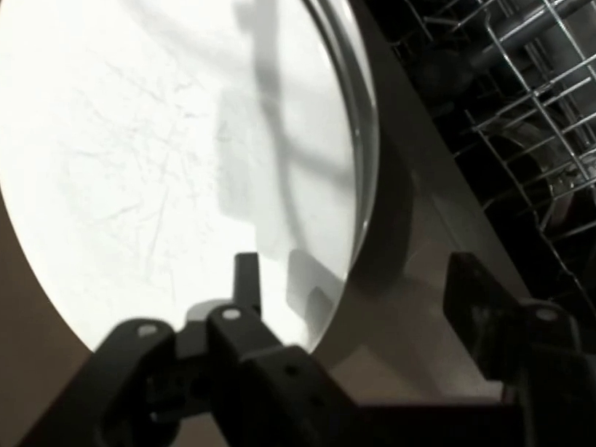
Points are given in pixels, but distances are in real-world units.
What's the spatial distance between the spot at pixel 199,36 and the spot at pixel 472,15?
33.9 cm
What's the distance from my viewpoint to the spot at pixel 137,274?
21.9 cm
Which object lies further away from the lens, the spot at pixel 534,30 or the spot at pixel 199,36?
the spot at pixel 534,30
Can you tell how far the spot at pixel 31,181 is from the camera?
23.5 cm
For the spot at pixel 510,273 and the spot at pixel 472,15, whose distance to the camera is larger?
the spot at pixel 472,15
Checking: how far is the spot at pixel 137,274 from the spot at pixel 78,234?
3.6 cm
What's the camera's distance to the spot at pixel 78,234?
23.0 cm
